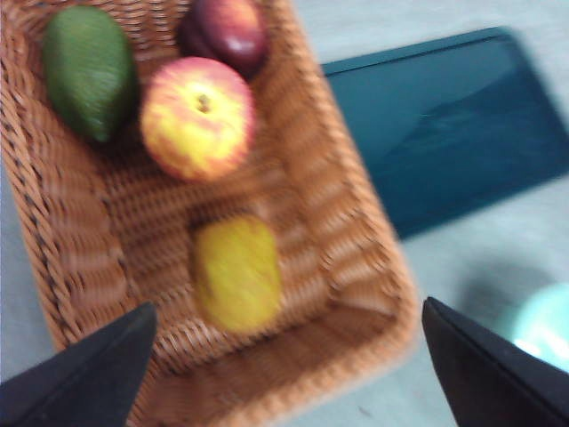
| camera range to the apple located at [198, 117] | 23.0 centimetres |
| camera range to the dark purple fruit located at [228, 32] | 25.8 centimetres |
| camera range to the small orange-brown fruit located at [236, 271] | 23.2 centimetres |
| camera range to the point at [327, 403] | 28.0 centimetres |
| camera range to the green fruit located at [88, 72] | 23.9 centimetres |
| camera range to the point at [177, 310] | 26.4 centimetres |
